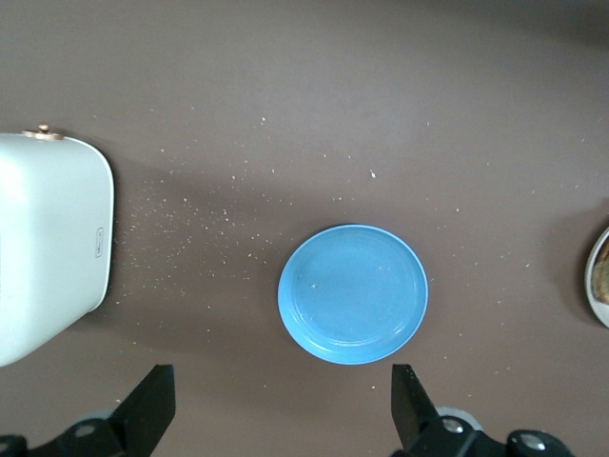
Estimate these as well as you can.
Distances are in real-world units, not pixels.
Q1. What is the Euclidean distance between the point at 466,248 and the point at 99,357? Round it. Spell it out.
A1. fifty-four centimetres

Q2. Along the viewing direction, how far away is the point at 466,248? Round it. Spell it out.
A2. fifty centimetres

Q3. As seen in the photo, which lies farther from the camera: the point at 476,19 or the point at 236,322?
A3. the point at 236,322

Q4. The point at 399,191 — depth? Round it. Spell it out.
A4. forty-eight centimetres

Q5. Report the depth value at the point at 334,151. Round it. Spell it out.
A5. forty-seven centimetres

